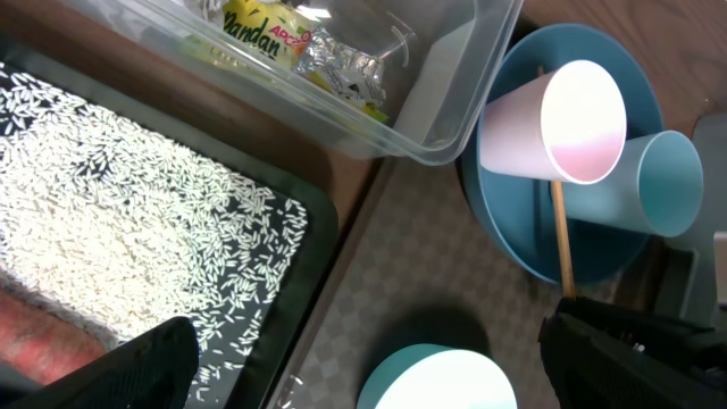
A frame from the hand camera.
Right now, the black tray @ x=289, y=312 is 16.6 cm from the gripper tips.
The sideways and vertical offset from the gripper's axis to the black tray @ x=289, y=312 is 5.1 cm to the left and 10.2 cm down.
